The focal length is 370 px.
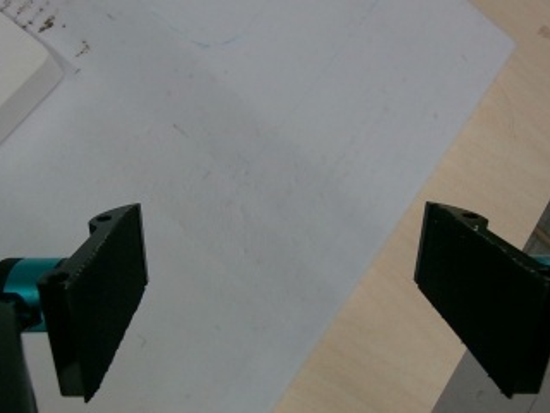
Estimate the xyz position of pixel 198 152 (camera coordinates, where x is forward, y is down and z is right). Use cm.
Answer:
(28.3, -4.2, -5.9)

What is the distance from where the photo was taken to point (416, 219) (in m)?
0.327

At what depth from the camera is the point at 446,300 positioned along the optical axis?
9.7 centimetres

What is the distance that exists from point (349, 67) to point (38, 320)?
30.9 centimetres

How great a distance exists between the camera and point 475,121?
35.9 centimetres

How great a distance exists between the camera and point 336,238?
297 millimetres

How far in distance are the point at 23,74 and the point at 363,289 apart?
0.969 feet

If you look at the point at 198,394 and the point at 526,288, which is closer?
the point at 526,288

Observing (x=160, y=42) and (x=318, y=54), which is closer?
(x=160, y=42)

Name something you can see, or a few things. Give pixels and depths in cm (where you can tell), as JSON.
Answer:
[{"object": "white mat", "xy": [248, 172], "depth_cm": 28.9}, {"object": "bench", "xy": [409, 284]}]

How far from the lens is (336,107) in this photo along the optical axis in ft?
1.030

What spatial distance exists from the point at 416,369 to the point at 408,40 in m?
0.279

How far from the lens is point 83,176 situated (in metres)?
0.262

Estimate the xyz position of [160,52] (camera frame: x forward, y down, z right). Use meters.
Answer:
(0.288, -0.122, -0.091)

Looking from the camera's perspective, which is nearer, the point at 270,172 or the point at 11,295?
the point at 11,295

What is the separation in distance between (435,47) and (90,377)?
0.372m

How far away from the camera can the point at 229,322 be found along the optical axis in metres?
0.270

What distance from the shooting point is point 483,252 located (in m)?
0.084
